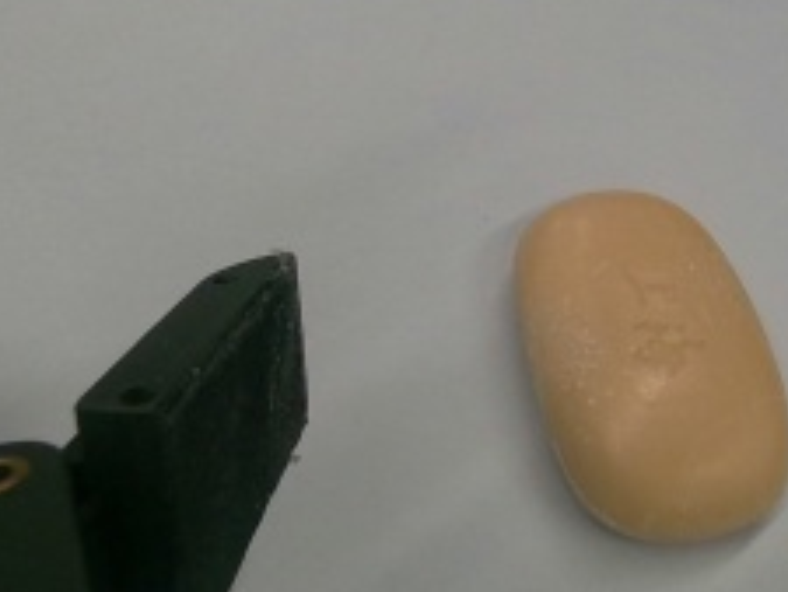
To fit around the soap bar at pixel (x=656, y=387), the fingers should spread 5.6 cm.
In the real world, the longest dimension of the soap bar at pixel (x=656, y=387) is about 8.7 cm.
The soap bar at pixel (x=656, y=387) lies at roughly 16.7 cm from the camera.
